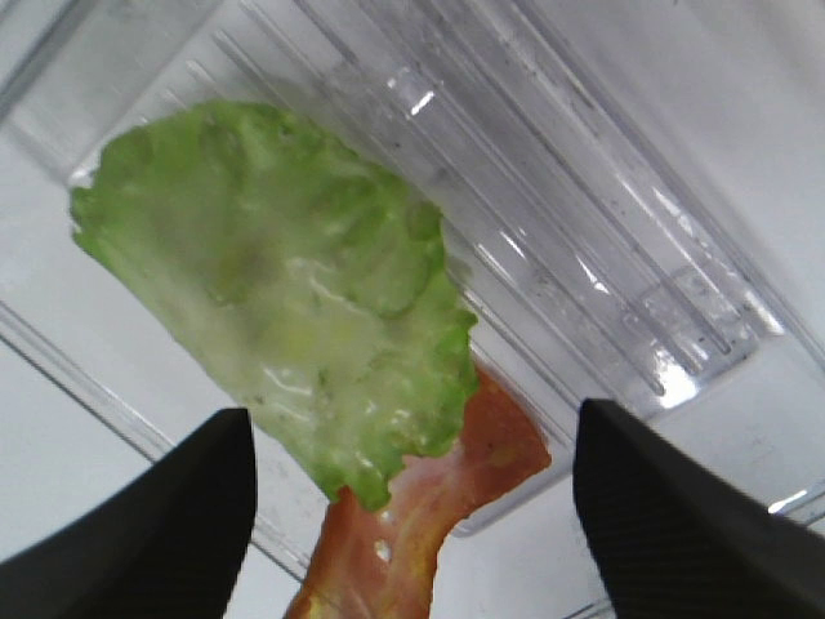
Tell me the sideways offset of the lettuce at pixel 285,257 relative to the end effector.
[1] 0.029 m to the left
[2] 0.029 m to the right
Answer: 1
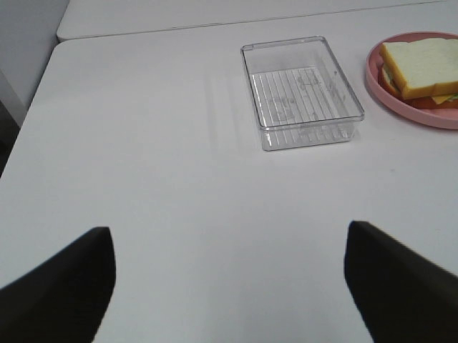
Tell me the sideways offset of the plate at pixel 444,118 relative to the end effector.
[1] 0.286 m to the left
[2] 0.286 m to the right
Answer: 2
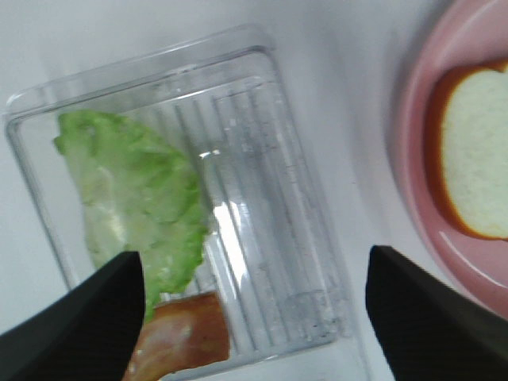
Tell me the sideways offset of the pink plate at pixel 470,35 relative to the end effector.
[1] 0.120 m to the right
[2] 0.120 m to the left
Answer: 1
